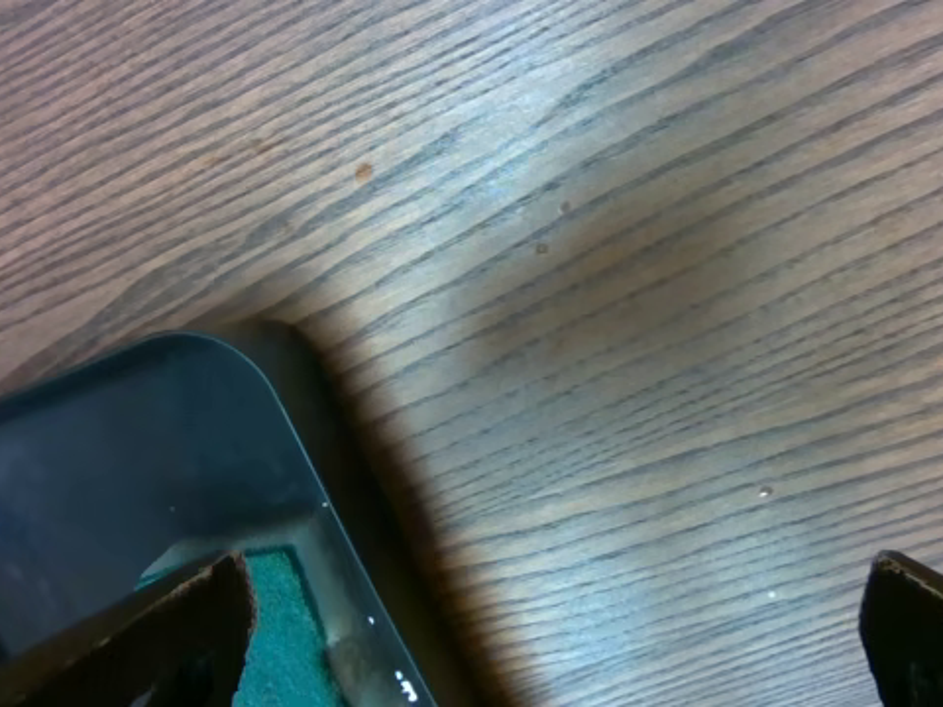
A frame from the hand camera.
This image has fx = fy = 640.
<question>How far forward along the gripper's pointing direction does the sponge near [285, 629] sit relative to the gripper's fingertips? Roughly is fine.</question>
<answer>0.07 m.</answer>
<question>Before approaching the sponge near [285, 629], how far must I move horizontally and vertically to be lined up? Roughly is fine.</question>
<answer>Left by 0.09 m; down by 0.09 m.</answer>
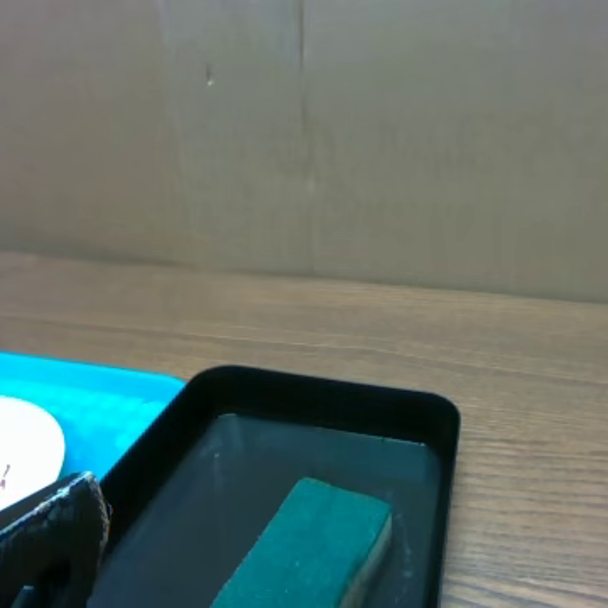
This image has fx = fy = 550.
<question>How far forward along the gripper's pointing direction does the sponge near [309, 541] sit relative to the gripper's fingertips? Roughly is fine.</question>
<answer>0.13 m.</answer>
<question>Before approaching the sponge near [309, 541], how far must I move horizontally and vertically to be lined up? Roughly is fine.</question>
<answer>Left by 0.03 m; down by 0.15 m.</answer>
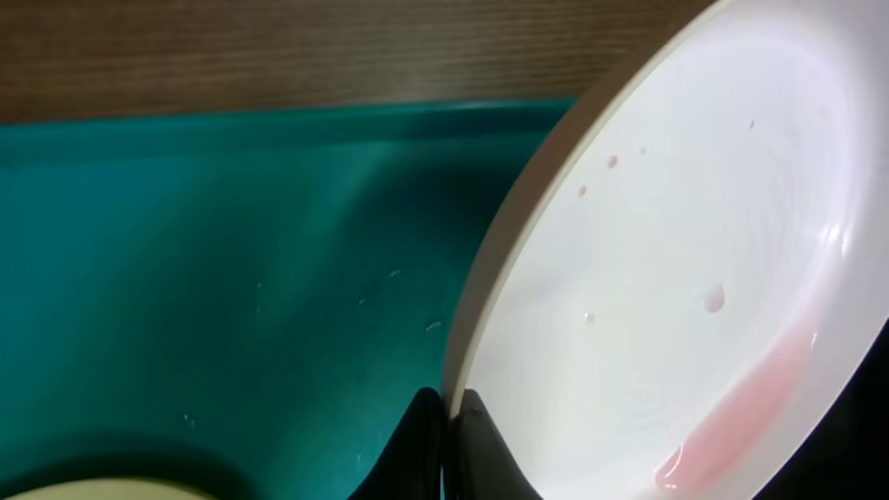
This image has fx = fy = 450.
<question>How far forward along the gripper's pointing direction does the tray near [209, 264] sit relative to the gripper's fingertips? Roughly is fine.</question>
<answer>0.12 m.</answer>
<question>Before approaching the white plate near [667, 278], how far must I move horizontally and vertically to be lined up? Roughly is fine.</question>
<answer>Right by 0.07 m; up by 0.01 m.</answer>
